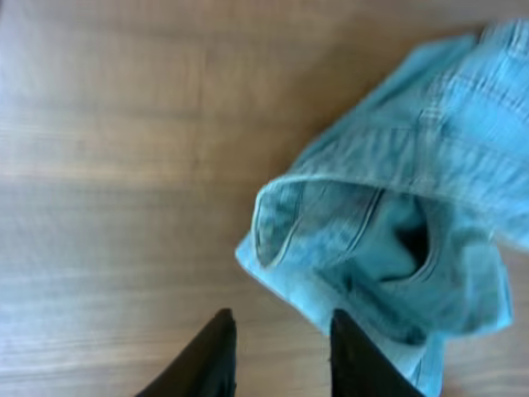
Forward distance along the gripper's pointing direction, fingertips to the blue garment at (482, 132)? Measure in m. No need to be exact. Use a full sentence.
The along-axis distance from the fingertips to the blue garment at (482, 132) works out to 0.18m.
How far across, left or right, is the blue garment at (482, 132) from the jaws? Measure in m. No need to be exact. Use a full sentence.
The horizontal offset in the image from the tool tip to the blue garment at (482, 132) is 0.14m to the right.
